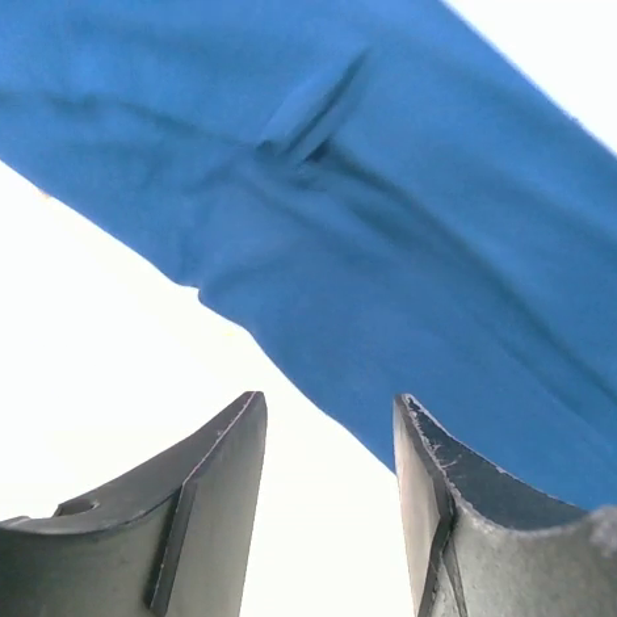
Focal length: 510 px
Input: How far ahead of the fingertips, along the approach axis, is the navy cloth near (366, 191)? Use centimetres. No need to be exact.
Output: 15 centimeters ahead.
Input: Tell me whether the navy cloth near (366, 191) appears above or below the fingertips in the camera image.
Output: In the camera image, the navy cloth near (366, 191) is above the fingertips.
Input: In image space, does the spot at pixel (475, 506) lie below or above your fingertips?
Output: In the picture, the spot at pixel (475, 506) is below the fingertips.
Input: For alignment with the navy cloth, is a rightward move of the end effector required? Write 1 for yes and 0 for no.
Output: 1
